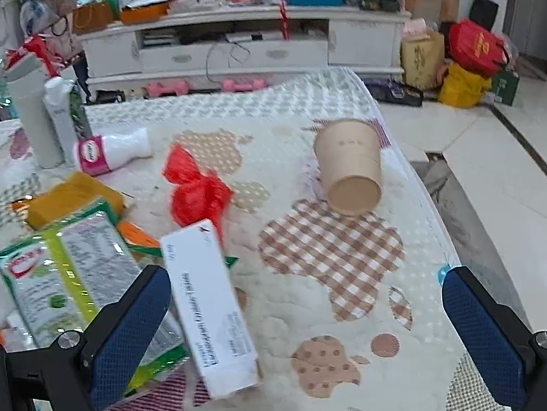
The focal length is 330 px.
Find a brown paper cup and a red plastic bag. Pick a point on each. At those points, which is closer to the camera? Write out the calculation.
Brown paper cup: at (346, 146), depth ≈ 32.6 cm
Red plastic bag: at (482, 52), depth ≈ 151.0 cm
Compare the depths: 32.6 < 151.0
Answer: brown paper cup
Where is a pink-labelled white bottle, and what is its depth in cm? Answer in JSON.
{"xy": [98, 156], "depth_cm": 37.4}
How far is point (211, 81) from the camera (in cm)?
180.1
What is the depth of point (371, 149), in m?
0.335
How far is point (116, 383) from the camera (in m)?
0.062
